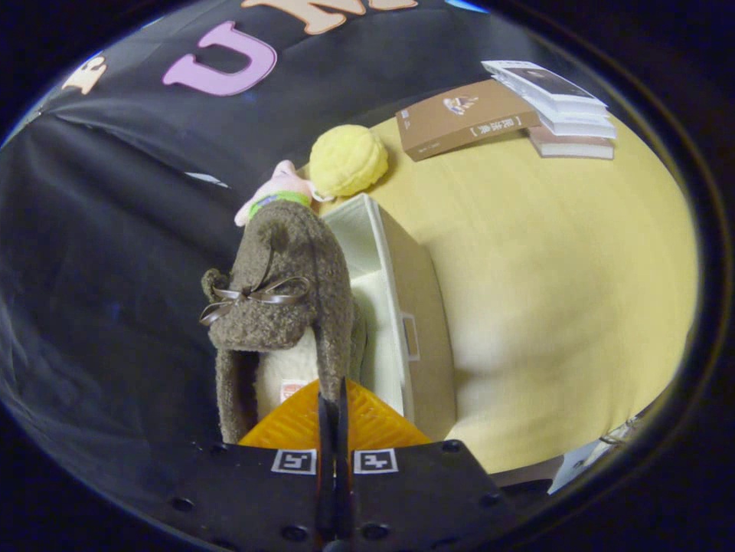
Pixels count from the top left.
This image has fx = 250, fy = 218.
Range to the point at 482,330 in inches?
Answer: 11
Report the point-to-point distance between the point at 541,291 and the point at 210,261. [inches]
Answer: 35
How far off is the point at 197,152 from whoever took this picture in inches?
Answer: 26
